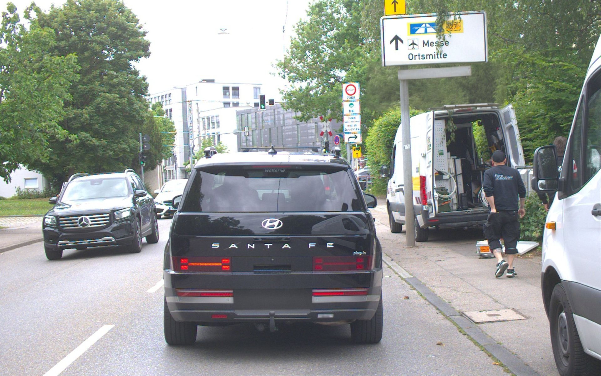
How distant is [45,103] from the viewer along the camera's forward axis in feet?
108

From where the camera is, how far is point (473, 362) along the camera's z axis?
865 centimetres

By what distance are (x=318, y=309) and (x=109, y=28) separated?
4980 cm

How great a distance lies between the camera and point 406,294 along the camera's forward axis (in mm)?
13592

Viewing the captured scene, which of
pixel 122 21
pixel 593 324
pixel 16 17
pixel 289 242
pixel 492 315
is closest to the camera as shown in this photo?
pixel 593 324

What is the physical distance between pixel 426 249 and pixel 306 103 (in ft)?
136

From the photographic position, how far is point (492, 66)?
2031cm

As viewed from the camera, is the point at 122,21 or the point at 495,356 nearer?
the point at 495,356

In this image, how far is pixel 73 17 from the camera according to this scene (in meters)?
55.7

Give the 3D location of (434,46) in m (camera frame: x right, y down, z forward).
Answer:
(2.59, -2.61, 20.46)

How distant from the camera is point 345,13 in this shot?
6278 centimetres

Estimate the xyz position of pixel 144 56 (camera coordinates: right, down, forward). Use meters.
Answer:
(-8.16, -6.71, 56.65)

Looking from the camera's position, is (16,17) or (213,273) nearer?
(213,273)

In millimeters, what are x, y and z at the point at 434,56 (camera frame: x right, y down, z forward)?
(2585, -2411, 20479)

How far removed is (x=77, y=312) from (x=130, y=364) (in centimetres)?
337

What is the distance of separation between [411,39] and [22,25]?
1614 centimetres

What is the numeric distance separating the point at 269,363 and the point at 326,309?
2.42 ft

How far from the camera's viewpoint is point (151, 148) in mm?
65993

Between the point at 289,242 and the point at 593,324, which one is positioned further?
the point at 289,242

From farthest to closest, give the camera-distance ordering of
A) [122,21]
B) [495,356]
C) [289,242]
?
1. [122,21]
2. [495,356]
3. [289,242]

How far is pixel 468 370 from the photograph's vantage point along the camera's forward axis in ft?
27.3

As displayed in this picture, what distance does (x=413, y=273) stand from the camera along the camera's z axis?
15811 millimetres

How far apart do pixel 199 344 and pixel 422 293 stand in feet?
16.9
